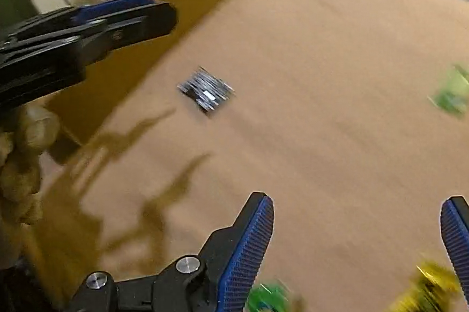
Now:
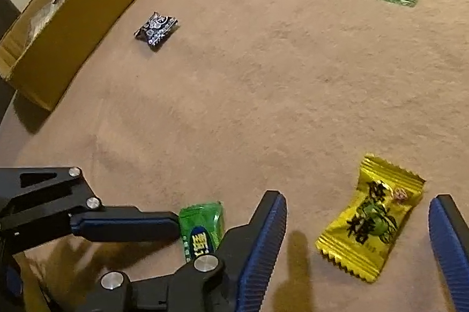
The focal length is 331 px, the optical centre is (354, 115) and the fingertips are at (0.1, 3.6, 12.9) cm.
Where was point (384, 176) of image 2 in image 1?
[436, 276]
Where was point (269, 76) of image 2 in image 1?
[332, 171]
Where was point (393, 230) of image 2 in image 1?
out of view
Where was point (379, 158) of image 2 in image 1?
[433, 261]
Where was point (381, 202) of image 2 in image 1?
[433, 295]
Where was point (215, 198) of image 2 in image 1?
[283, 280]
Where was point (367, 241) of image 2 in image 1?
out of view
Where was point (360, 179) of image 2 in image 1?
[418, 277]
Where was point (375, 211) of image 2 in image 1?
[428, 301]
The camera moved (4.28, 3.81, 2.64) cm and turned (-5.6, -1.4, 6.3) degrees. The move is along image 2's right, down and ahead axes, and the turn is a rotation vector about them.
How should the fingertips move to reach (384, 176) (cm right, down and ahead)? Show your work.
In image 1: (436, 276)
Lens distortion: too large to triangulate
Depth ≈ 13.3 cm
Right of the camera = (x - centre x) * depth / focal length = (384 - 354) * 13.3 / 331 = 1.2 cm
Down from the camera = (y - centre y) * depth / focal length = (176 - 115) * 13.3 / 331 = 2.5 cm
From the fingertips = (right, down, depth) - fingertips = (1.2, 2.5, 13.3) - (0.1, 3.6, 12.9) = (1.1, -1.1, 0.4) cm
Would the fingertips close on that exact spot? maybe
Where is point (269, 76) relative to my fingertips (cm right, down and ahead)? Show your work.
In image 1: (332, 171)
Lens distortion: small
Corrected for the turn = (332, 171) rotated by (5.6, 1.4, -6.3) degrees = (345, 140)
Parallax in x = 345 - 269 = 76 px
Pixels from centre = 345 - 354 = -9 px
Depth = (focal length * move right - pixels from centre * move ahead) / parallax = (331 * 4.28 - (-9) * 2.64) / 76 = (1416.68 - (-23.76)) / 76 = 1440.44 / 76 = 19.0 cm
Right of the camera = (x - centre x) * depth / focal length = (269 - 354) * 19.0 / 331 = -4.9 cm
Down from the camera = (y - centre y) * depth / focal length = (76 - 115) * 19.0 / 331 = -2.2 cm
From the fingertips = (right, down, depth) - fingertips = (-4.9, -2.2, 19.0) - (0.1, 3.6, 12.9) = (-5.0, -5.8, 6.1) cm
Would the fingertips close on that exact spot? no
